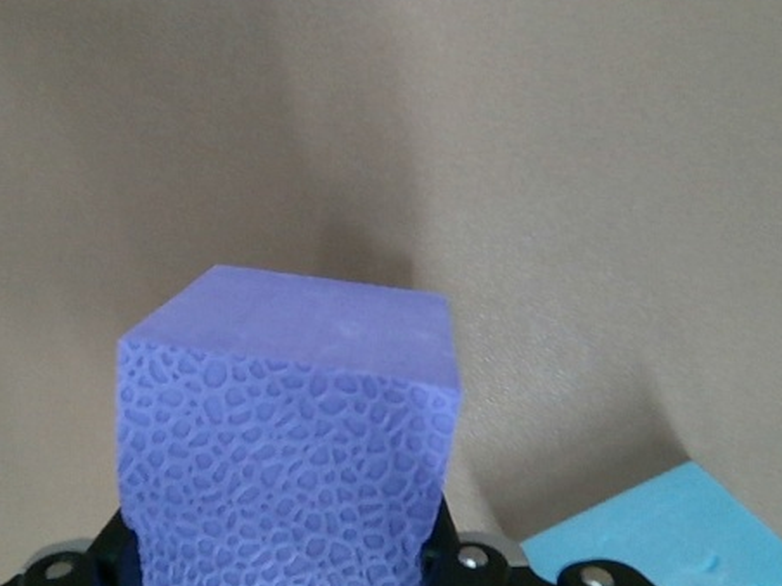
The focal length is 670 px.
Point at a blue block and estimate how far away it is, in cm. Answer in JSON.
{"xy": [680, 528], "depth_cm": 17.5}
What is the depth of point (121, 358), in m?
0.12
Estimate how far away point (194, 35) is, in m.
0.19
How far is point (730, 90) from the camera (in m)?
0.19
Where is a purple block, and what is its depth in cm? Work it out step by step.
Position in the image: (288, 405)
Edges: (120, 445), (441, 488)
Span in pixels = √((441 - 120)² + (488 - 445)²) = 324 px
True span ≈ 5.6 cm
Depth = focal length × true span / span in pixels = 670 × 5.6 / 324 = 11.6 cm
